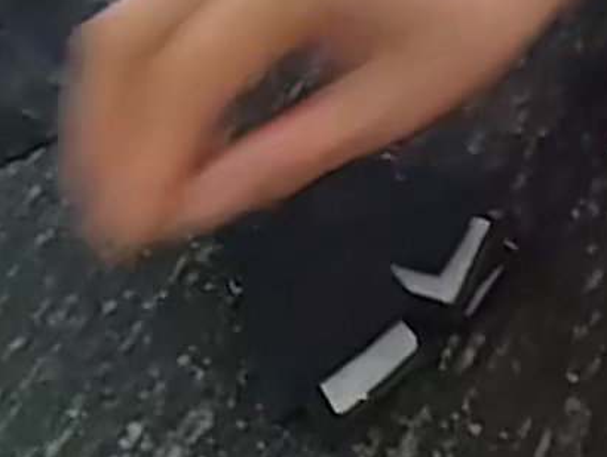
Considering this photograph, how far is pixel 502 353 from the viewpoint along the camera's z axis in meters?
0.35

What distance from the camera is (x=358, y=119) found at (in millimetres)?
271

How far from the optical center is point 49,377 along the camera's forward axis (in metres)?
0.35

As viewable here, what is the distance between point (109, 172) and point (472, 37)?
0.10 m

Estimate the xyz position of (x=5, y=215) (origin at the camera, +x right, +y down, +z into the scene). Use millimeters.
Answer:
(-104, -4, 382)

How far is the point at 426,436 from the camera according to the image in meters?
0.34

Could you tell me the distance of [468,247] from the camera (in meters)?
0.36

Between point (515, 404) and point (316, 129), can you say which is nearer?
point (316, 129)

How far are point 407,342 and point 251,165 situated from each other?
10.1 centimetres

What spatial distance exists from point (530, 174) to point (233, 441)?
5.81 inches

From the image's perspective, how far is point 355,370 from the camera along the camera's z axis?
0.33 m

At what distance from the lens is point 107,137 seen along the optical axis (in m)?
0.26

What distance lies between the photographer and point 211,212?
0.27m

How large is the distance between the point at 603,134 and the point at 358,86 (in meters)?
0.17

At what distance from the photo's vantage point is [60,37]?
41.7 cm

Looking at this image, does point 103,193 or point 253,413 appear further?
point 253,413

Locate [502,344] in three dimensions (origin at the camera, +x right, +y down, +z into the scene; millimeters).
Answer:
(65, 38, 354)

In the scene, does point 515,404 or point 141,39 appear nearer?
point 141,39

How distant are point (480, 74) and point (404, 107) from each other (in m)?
0.03

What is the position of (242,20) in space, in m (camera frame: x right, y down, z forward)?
(-0.014, -0.048, 0.252)

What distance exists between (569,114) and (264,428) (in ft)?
0.56
